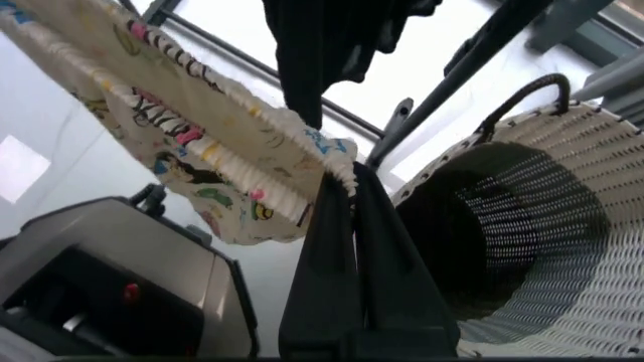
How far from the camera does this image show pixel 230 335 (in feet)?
1.794

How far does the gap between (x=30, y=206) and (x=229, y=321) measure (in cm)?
58.9

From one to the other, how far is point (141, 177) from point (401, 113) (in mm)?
691

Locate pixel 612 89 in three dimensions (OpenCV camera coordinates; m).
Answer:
(0.781, -0.245, 0.861)

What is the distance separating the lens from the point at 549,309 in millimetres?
560

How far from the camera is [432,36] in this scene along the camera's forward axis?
0.947m

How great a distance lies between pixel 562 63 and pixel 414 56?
0.460 m

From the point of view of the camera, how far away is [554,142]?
0.554 m

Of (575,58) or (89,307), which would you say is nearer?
(89,307)

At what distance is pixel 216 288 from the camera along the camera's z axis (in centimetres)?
55.4

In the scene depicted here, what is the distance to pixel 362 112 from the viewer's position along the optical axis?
0.888 m

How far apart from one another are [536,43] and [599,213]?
0.595 meters

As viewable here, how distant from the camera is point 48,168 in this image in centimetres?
77.4

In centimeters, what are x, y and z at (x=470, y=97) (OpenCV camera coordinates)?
(42.7, -24.0, 92.3)

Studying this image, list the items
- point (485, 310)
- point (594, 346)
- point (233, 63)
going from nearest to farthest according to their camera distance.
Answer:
1. point (594, 346)
2. point (485, 310)
3. point (233, 63)

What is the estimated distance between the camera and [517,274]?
2.353ft

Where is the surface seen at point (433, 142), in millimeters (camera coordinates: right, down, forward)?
(308, -107, 891)

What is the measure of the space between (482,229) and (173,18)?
0.986 m

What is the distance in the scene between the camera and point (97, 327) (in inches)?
20.71

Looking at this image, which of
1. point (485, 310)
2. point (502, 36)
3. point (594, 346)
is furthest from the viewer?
point (485, 310)

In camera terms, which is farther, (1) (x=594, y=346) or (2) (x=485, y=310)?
(2) (x=485, y=310)

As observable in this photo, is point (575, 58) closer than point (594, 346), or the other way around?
point (594, 346)

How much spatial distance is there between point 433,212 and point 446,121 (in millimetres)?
265
